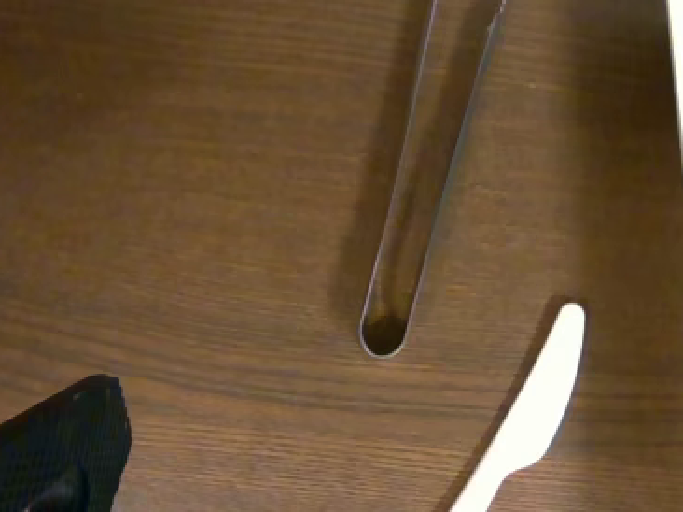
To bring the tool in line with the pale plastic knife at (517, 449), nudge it right.
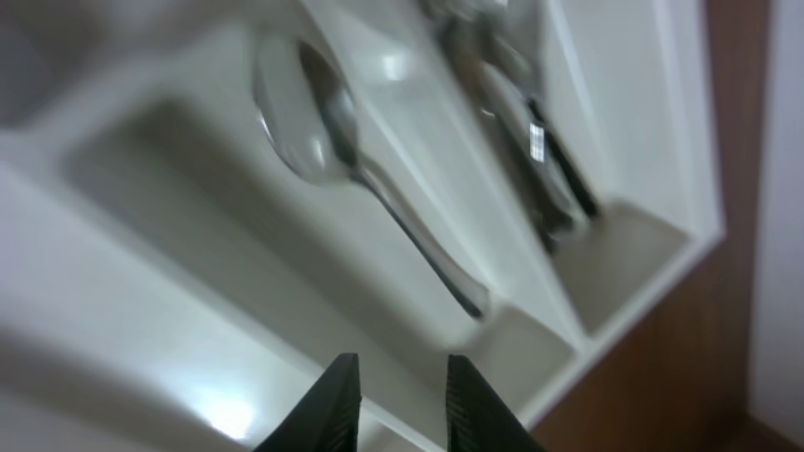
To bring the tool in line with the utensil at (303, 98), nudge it left.
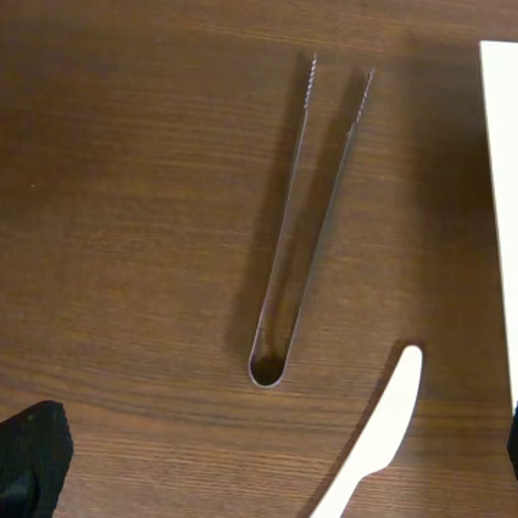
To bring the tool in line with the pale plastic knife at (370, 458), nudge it right.
